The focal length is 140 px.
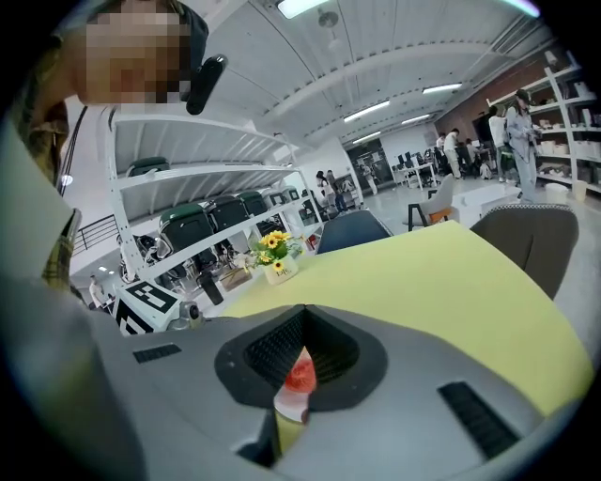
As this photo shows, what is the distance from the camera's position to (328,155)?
15.483ft

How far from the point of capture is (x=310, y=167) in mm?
5038

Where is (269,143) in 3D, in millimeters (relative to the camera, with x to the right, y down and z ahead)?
(-455, -1210, 1615)

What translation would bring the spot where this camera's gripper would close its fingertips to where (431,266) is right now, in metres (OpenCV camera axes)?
(0.304, 0.016, 0.156)

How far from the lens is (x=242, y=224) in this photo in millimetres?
924

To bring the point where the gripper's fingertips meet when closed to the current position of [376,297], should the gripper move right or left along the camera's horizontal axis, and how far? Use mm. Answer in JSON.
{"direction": "right", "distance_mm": 159}

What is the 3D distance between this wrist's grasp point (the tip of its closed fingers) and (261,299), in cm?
39.1

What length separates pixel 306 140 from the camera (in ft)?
14.01

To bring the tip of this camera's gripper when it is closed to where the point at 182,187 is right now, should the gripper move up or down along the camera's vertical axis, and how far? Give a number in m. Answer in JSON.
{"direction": "up", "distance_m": 0.391}

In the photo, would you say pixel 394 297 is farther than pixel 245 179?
No

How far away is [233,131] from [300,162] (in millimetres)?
4497

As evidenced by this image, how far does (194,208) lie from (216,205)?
0.502 ft

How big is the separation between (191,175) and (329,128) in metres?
4.66

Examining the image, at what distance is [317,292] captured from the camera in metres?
0.37

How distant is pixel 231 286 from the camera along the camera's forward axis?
0.89m

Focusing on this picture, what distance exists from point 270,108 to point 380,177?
4.69 metres

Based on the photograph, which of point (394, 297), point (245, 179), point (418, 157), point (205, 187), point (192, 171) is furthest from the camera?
point (418, 157)

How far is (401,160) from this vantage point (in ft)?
15.02

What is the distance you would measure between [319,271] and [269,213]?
2.825ft

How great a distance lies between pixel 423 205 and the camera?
97.7cm

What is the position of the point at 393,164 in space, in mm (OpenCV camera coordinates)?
(3596, -2885, 4785)

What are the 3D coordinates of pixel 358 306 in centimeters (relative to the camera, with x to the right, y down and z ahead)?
(11.3, 14.6, 26.9)

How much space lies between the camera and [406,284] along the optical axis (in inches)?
10.27

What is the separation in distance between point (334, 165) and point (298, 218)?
135.17 inches

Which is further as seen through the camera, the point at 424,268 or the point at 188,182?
the point at 188,182

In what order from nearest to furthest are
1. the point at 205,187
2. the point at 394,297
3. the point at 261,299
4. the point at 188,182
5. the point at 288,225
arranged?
the point at 394,297, the point at 261,299, the point at 188,182, the point at 205,187, the point at 288,225

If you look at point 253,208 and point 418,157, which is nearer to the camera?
point 253,208
